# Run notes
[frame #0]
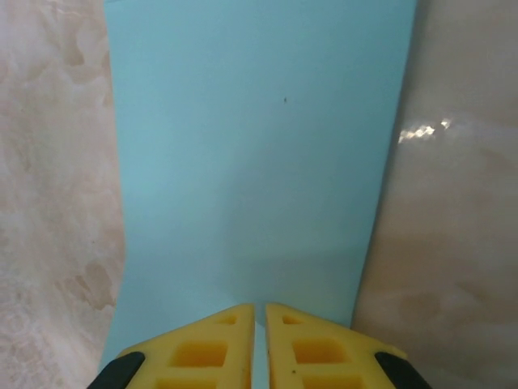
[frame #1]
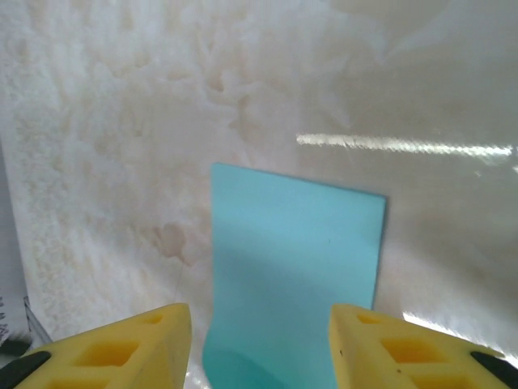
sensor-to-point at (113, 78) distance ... 0.23 metres
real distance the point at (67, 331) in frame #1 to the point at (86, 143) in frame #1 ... 0.30 metres
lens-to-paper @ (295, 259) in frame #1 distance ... 0.15 metres
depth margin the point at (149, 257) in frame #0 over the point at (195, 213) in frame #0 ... 0.02 metres
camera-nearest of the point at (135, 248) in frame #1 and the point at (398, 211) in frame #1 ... the point at (398, 211) in frame #1
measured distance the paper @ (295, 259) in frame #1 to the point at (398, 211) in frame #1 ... 0.05 metres
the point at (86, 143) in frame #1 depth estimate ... 0.28 metres
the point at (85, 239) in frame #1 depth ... 0.32 metres
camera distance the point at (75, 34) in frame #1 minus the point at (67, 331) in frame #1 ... -0.17 metres
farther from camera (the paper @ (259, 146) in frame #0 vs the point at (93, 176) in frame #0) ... the point at (93, 176) in frame #0
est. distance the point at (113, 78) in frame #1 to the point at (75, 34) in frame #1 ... 0.07 metres
